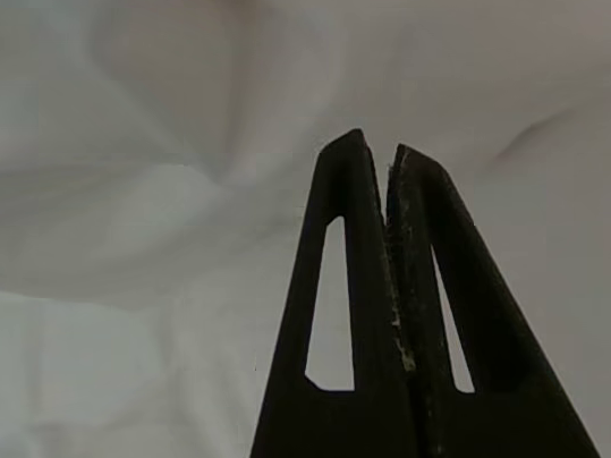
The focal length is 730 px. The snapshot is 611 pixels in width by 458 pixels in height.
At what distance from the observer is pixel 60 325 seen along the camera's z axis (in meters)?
0.34

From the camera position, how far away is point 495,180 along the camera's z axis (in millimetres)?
242

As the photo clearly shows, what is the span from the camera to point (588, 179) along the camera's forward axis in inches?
8.86

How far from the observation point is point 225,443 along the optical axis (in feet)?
0.91

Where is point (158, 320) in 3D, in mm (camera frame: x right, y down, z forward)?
(-62, 38, 316)

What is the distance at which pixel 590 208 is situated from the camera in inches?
8.78

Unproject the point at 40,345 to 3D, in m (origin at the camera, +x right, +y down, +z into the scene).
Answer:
(-0.122, 0.053, 0.346)

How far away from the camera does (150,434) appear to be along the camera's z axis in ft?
0.98

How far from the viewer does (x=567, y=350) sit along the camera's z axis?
21.8 centimetres

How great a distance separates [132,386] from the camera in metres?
0.31

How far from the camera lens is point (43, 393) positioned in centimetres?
33.8
